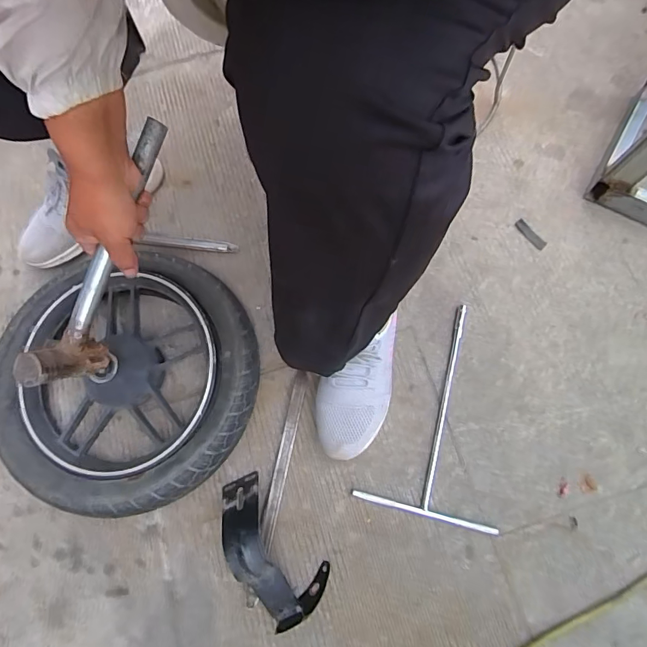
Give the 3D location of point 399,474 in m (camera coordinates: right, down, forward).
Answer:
(0.102, 0.202, 0.572)

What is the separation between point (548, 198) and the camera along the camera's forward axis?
69.5cm

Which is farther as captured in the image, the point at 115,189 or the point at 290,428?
the point at 290,428

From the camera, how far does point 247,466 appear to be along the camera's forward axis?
0.58 m

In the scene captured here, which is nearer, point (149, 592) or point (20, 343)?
point (149, 592)

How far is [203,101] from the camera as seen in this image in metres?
0.79

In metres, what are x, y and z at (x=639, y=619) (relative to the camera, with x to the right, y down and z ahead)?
(0.386, 0.362, 0.521)

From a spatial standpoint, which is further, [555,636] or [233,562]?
[555,636]

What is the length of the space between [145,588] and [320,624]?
22.4 cm

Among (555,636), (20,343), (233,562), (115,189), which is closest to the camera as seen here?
(115,189)

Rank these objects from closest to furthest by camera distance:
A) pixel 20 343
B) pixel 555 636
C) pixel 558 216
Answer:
pixel 555 636, pixel 20 343, pixel 558 216

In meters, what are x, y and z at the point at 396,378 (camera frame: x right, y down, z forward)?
(0.105, 0.079, 0.609)

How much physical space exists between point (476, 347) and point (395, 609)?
0.36 meters

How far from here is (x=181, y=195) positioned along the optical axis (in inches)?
28.44

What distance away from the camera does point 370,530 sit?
0.55m

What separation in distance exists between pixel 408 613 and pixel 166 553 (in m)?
0.31

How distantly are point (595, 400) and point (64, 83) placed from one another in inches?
28.01

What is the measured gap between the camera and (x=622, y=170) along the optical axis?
0.62 meters

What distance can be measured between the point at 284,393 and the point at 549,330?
406mm

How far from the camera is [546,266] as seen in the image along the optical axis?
664 millimetres

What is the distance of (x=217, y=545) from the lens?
1.818 feet

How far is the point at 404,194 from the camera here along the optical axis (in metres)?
0.21

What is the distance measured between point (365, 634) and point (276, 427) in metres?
0.27
